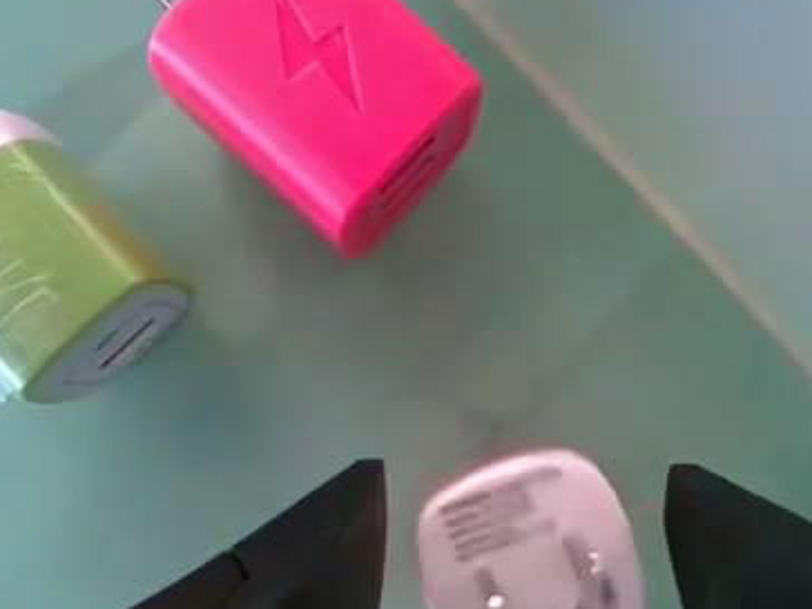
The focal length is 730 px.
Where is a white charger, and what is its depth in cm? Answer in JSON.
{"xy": [520, 574], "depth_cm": 10.4}
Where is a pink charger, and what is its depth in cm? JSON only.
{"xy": [326, 94], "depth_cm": 10.9}
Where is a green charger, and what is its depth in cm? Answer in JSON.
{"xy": [21, 250], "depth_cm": 10.8}
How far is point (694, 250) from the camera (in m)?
0.145
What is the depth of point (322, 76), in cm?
10.9
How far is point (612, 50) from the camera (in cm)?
14.6
